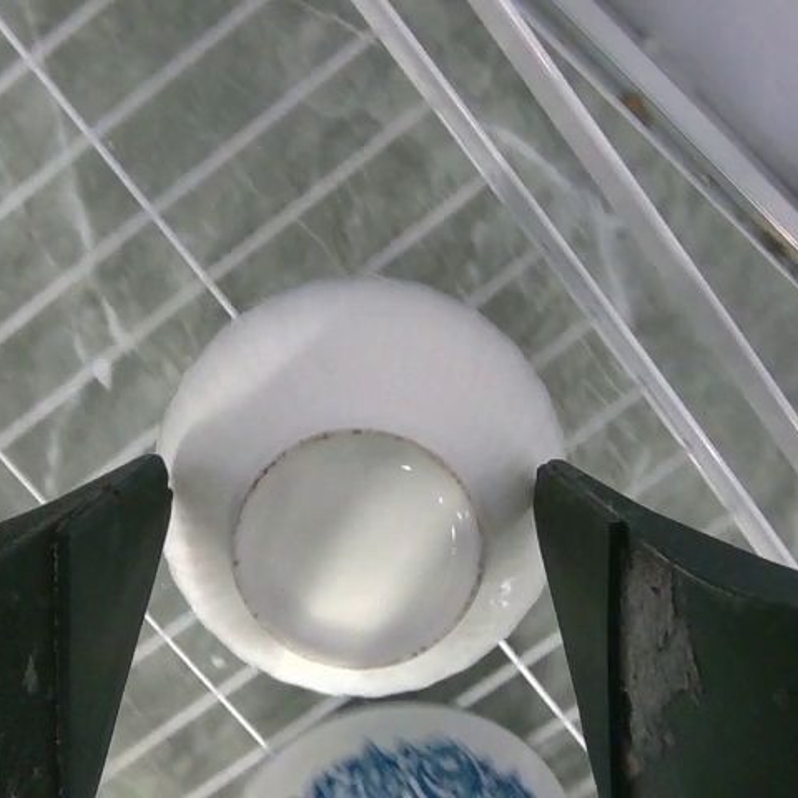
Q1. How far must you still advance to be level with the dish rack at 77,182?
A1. 12.3 centimetres or so.

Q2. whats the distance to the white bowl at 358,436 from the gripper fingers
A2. Roughly 1.8 centimetres.

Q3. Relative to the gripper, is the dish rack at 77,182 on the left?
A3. Yes

